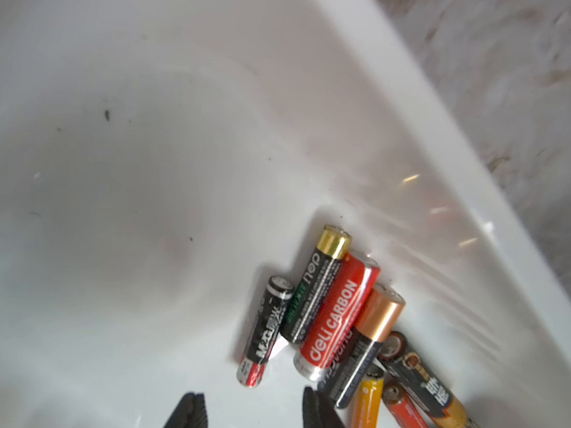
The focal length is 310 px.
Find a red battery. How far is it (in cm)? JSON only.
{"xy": [359, 272], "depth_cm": 11.2}
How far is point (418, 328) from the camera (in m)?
0.131
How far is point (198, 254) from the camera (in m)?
0.114
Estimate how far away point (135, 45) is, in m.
0.094
